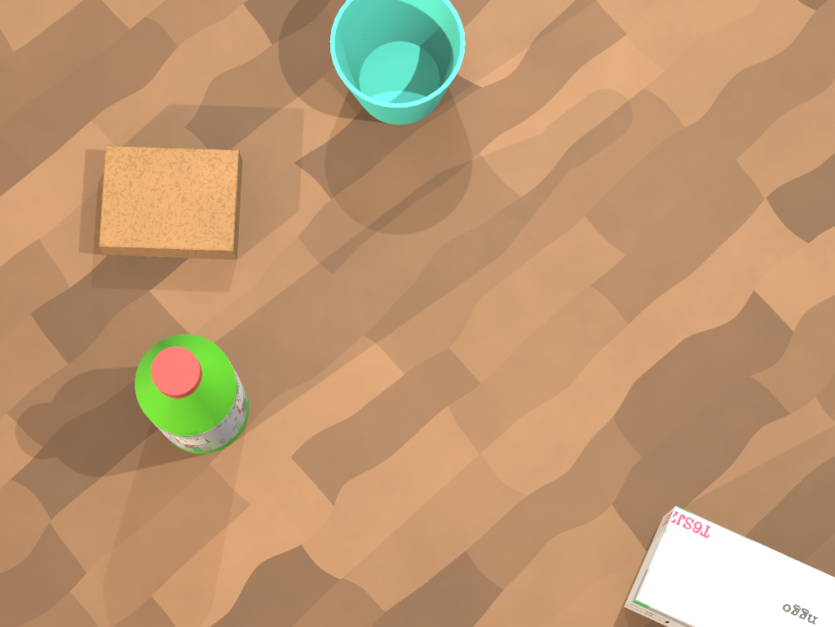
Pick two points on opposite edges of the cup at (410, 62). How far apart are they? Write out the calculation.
Actual span ≈ 8.5 cm
Endpoints: (333, 62), (461, 62)
Apparent span = 461 − 333 = 128 px
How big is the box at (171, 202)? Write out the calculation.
Actual span ≈ 9.4 cm
Endpoints: (102, 200), (239, 204)
Apparent span = √((239 − 102)² + (204 − 200)²) = 137 px
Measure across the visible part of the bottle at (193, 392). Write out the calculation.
Actual span ≈ 6.1 cm
Endpoints: (156, 425), (229, 362)
Apparent span = √((229 − 156)² + (425 − 362)²) = 96 px
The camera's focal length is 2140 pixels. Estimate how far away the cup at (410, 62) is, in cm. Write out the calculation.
Depth = focal length × actual span ÷ apparent span = 2140 × 8.5 ÷ 128 = 142.1 cm
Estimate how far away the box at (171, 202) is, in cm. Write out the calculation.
Depth = focal length × actual span ÷ apparent span = 2140 × 9.4 ÷ 137 = 146.8 cm
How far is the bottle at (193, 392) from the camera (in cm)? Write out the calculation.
Depth = focal length × actual span ÷ apparent span = 2140 × 6.1 ÷ 96 = 136.0 cm
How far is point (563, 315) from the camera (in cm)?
147.1
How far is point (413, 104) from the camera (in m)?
1.408
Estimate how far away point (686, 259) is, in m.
1.478
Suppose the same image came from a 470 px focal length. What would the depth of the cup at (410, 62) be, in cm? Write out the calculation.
Depth = focal length × actual span ÷ apparent span = 470 × 8.5 ÷ 128 = 31.2 cm
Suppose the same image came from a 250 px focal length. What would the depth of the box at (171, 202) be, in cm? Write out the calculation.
Depth = focal length × actual span ÷ apparent span = 250 × 9.4 ÷ 137 = 17.2 cm
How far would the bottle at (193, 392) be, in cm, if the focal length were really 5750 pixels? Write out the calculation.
Depth = focal length × actual span ÷ apparent span = 5750 × 6.1 ÷ 96 = 365.4 cm
